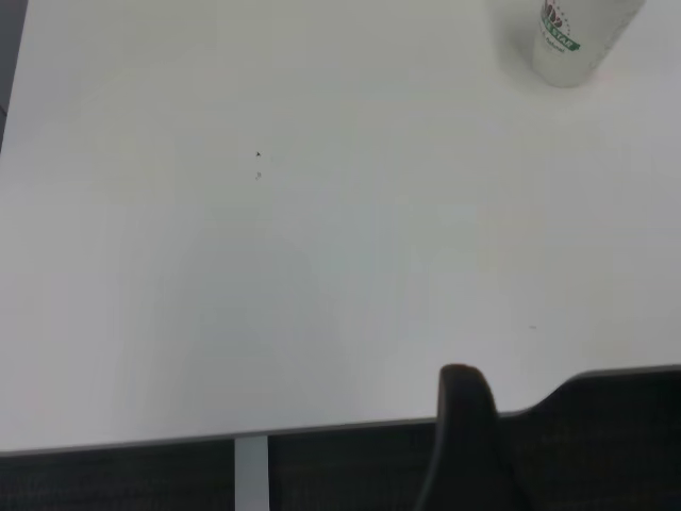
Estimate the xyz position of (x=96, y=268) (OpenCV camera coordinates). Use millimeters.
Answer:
(-195, 4, 509)

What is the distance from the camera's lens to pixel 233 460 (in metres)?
1.275

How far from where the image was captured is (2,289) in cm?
50.0

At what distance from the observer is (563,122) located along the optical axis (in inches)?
22.65

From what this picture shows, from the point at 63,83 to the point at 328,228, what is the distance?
10.85 inches

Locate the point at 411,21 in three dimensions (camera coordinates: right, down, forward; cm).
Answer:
(6.0, -22.9, 62.1)

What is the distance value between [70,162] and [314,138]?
0.204 meters

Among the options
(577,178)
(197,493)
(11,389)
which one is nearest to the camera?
(11,389)

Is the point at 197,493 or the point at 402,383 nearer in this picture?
the point at 402,383

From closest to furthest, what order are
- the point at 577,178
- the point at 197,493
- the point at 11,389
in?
the point at 11,389 → the point at 577,178 → the point at 197,493

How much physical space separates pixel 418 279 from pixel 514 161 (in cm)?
14.0

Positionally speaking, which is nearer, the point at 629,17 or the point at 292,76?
the point at 629,17

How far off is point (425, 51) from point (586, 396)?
3.120ft

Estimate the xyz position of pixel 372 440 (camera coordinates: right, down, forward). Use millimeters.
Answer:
(50, 350, 1290)

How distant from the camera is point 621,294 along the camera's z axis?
0.508 metres

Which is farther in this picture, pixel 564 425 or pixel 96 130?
pixel 564 425

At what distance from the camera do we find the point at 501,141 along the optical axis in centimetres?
56.7

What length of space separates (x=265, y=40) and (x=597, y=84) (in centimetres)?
30.5

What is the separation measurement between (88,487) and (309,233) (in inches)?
38.24

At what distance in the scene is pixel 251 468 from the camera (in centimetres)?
125.8

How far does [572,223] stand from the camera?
53.4cm

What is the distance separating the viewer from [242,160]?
554mm

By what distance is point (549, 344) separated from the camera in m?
0.490
